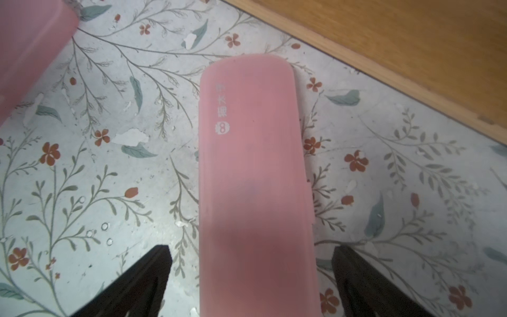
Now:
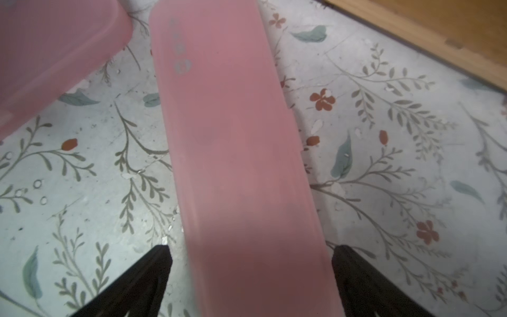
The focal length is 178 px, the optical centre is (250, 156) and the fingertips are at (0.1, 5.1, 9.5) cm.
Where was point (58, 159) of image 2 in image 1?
[121, 205]
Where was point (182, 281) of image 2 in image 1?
out of view
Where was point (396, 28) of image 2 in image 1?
[428, 100]
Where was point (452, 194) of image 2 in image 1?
[484, 260]
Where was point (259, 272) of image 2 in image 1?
out of view
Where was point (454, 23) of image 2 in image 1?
[486, 99]
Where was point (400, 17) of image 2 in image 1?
[432, 93]
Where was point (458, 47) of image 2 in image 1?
[490, 123]
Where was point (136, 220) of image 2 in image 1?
[187, 265]
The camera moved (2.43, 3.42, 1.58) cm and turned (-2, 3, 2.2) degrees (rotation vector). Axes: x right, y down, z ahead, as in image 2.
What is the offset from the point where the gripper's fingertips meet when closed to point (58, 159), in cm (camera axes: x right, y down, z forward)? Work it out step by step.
Same point in image 1: (121, 205)
Lens distortion: small
Without the rotation = (121, 205) rotated by (2, -3, -2.2) degrees = (110, 205)
Disparity in x = 110 − 58 = 52 px
Pixels from centre = 110 − 250 = -140 px
Depth = (focal length × move right − pixels from centre × move ahead) / disparity = (178 × 2.43 − (-140) × 1.58) / 52 = (432.54 − (-221.2)) / 52 = 653.74 / 52 = 12.6 cm
Right of the camera = (x − centre x) × depth / focal length = (58 − 250) × 12.6 / 178 = -13.6 cm
Down from the camera = (y − centre y) × depth / focal length = (159 − 156) × 12.6 / 178 = 0.2 cm
Offset = (right, down, depth) − fingertips = (-13.6, 0.2, 12.6) − (0.1, 5.1, 9.5) = (-13.7, -4.9, 3.1) cm
Between the fingers? no
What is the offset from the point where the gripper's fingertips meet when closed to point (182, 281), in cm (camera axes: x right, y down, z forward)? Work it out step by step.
Same point in image 1: out of view, so can't triangulate
Depth by eye ≈ 11.2 cm
Right of the camera ≈ -4.4 cm
Down from the camera ≈ 7.4 cm
Offset = (right, down, depth) − fingertips = (-4.4, 7.4, 11.2) − (0.1, 5.1, 9.5) = (-4.5, 2.3, 1.7) cm
Between the fingers? no
